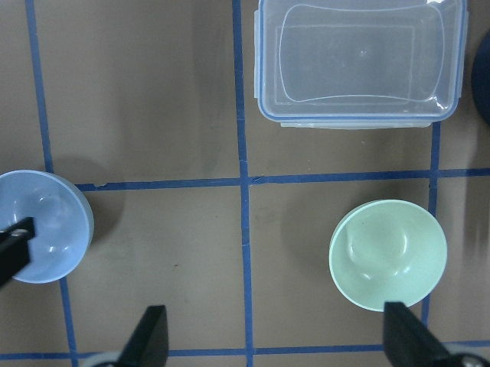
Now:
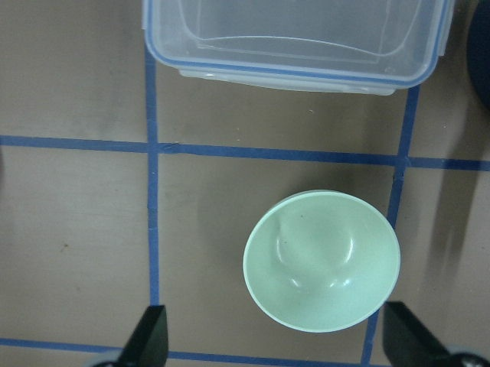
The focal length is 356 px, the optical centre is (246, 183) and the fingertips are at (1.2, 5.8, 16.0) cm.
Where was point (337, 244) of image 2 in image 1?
[394, 241]
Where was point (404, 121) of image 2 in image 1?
[432, 143]
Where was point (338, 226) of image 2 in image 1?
[393, 228]
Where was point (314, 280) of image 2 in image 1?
[379, 272]
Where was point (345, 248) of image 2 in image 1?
[401, 244]
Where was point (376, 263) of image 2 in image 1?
[427, 253]
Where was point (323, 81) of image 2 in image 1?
[381, 121]
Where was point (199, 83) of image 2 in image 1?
[278, 130]
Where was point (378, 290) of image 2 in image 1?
[431, 275]
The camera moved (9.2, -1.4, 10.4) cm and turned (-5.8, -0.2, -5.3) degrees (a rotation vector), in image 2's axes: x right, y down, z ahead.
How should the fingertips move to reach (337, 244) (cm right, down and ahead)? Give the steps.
Match in image 1: (394, 241)
Lens distortion: small
Without the rotation = (394, 241) rotated by (5.8, 0.2, 5.3) degrees = (389, 218)
Shift in x = 389 - 337 = 52 px
Pixels from centre = 389 - 246 = 143 px
Depth = (focal length * move right - pixels from centre * move ahead) / shift = (356 * 9.2 - 143 * 10.4) / 52 = (3275.2 - 1487.2) / 52 = 1788 / 52 = 34.4 cm
Right of the camera = (x - centre x) * depth / focal length = (337 - 246) * 34.4 / 356 = 8.8 cm
Down from the camera = (y - centre y) * depth / focal length = (244 - 183) * 34.4 / 356 = 5.9 cm
From the fingertips = (right, down, depth) - fingertips = (8.8, 5.9, 34.4) - (1.2, 5.8, 16.0) = (7.6, 0.1, 18.4) cm
Would the fingertips close on that exact spot? no
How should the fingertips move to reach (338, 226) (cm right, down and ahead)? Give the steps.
Match in image 1: (393, 228)
Lens distortion: small
Without the rotation = (393, 228) rotated by (5.8, 0.2, 5.3) degrees = (390, 205)
Shift in x = 390 - 338 = 52 px
Pixels from centre = 390 - 246 = 144 px
Depth = (focal length * move right - pixels from centre * move ahead) / shift = (356 * 9.2 - 144 * 10.4) / 52 = (3275.2 - 1497.6) / 52 = 1777.6 / 52 = 34.2 cm
Right of the camera = (x - centre x) * depth / focal length = (338 - 246) * 34.2 / 356 = 8.8 cm
Down from the camera = (y - centre y) * depth / focal length = (226 - 183) * 34.2 / 356 = 4.1 cm
From the fingertips = (right, down, depth) - fingertips = (8.8, 4.1, 34.2) - (1.2, 5.8, 16.0) = (7.6, -1.7, 18.2) cm
Would the fingertips close on that exact spot? no
